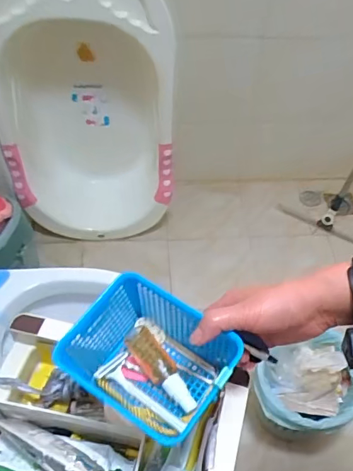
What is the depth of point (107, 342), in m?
0.403
